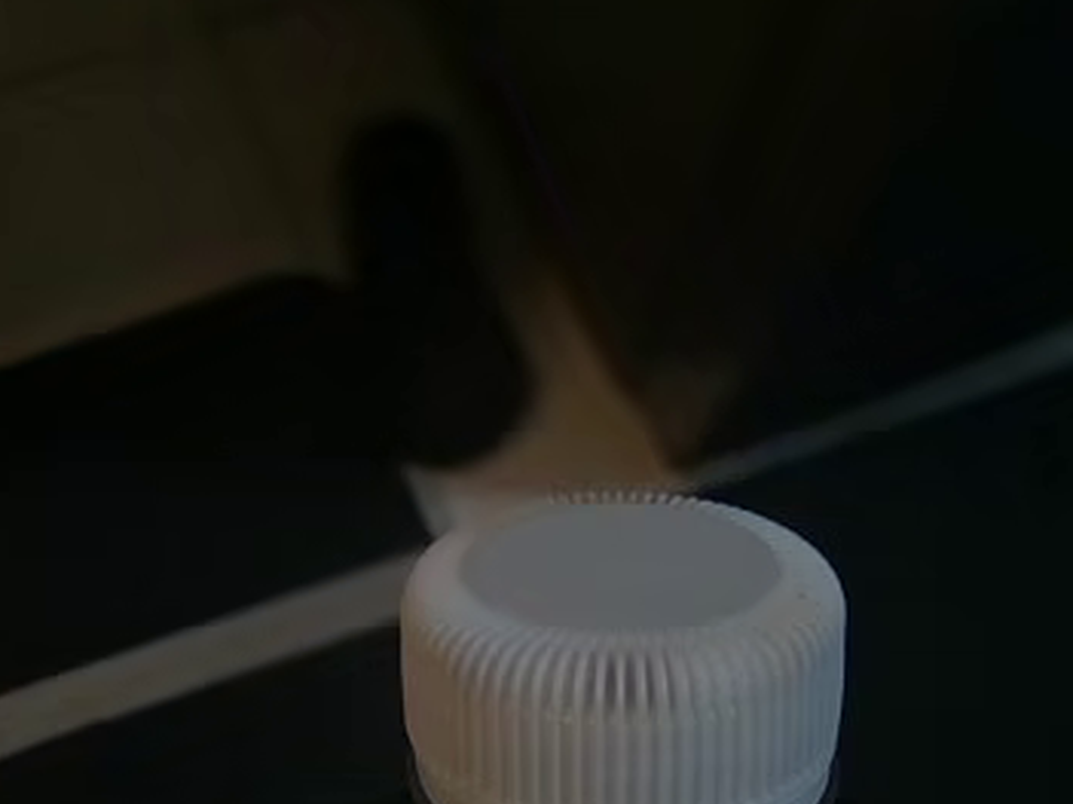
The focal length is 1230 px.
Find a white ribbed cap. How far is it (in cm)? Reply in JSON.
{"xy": [625, 661], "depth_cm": 7.0}
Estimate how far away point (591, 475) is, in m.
0.61
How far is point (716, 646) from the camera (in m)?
0.07
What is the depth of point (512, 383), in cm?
61.8
